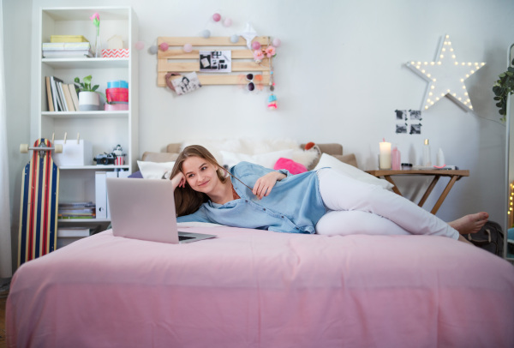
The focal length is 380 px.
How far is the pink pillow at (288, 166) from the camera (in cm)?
245.7
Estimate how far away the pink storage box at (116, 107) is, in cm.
292.0
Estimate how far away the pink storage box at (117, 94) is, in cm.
292.0
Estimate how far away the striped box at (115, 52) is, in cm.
294.5
